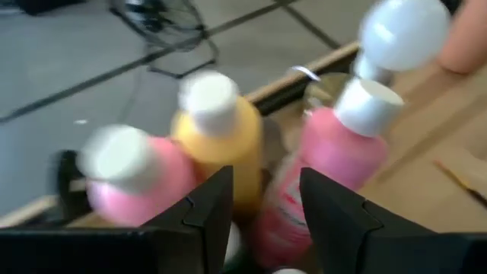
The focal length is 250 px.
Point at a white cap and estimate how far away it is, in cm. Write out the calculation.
Location: (369, 105)
Opposite edges: (353, 131), (380, 85)
Span in pixels = √((380 − 353)² + (131 − 85)²) = 53 px
True span ≈ 2.4 cm
Distance = focal length × true span ÷ span in pixels = 250 × 2.4 ÷ 53 = 11.3 cm
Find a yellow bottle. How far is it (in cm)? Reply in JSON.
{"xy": [217, 124], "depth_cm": 12.0}
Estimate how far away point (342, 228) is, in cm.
6.8
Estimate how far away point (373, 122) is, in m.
0.108
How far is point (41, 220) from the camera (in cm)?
24.3
